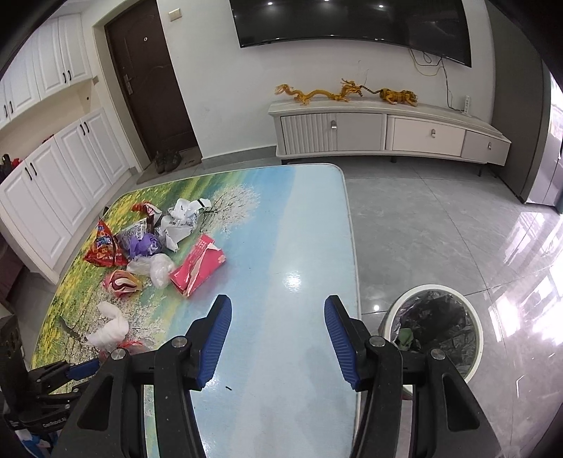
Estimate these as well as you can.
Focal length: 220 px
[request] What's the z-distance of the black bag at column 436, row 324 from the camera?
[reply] Close to 386 millimetres.
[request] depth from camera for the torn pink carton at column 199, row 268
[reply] Its depth is about 227 millimetres.
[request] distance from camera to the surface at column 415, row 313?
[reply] The depth is 401 millimetres.
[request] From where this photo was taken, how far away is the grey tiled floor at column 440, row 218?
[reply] I'd estimate 848 millimetres.
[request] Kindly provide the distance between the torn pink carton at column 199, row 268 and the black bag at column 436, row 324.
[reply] Around 515 millimetres.
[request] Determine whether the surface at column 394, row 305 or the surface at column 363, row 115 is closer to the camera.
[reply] Looks like the surface at column 394, row 305.
